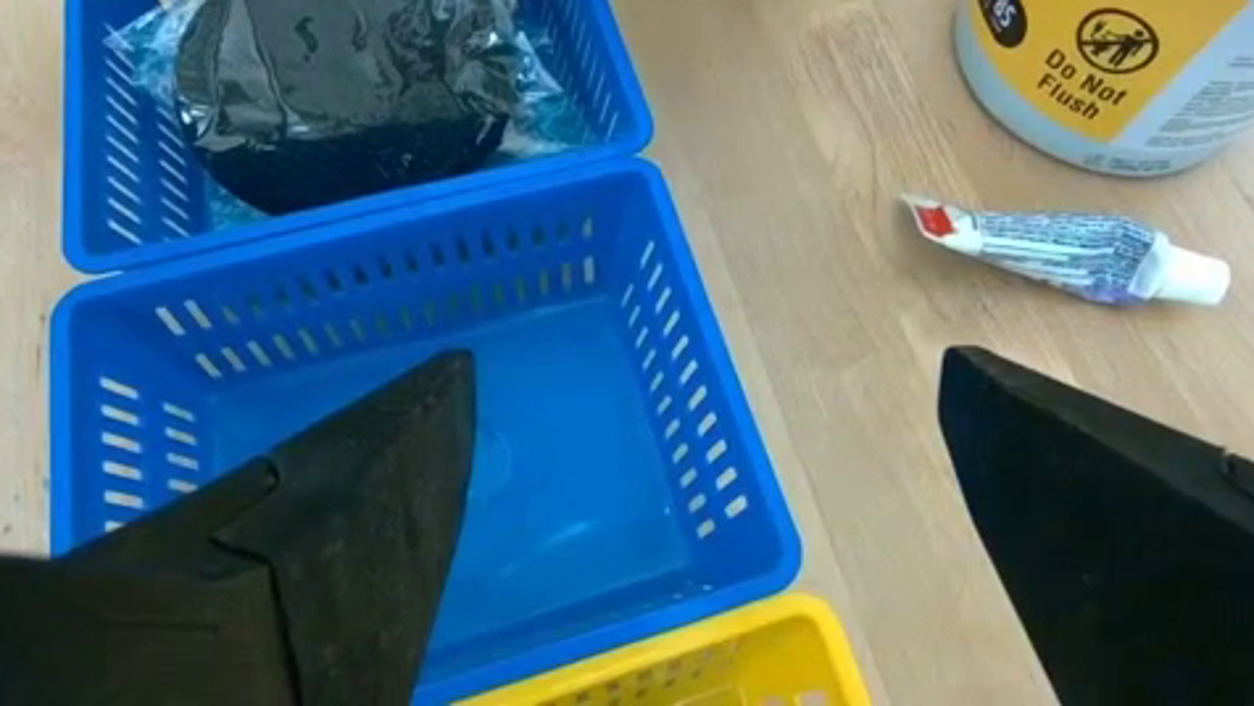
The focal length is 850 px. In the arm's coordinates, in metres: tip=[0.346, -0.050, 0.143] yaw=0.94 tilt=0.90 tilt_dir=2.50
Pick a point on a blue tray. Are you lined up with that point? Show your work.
Blue tray: pixel (628, 536)
Spot straight below the gripper: (652, 576)
Offset right in the image ≈ -0.006 m
Offset up in the image ≈ 0.012 m
Image right, in the arm's axes = (cos(yaw), sin(yaw)) = (cos(0.94), sin(0.94)) = (0.590, 0.808)
Image up, in the arm's axes = (-sin(yaw), cos(yaw)) = (-0.808, 0.590)
Move = offset right × image right + offset up × image up = -0.006 × (0.590, 0.808) + 0.012 × (-0.808, 0.590) = (-0.013, 0.002) m
New position = tip + move = (0.346, -0.050) + (-0.013, 0.002) = (0.333, -0.048) m
Distance to move = √((-0.013)² + 0.002²) = 0.013 m
Lined up (within 0.02 m)? 0.013 < 0.02, so yes
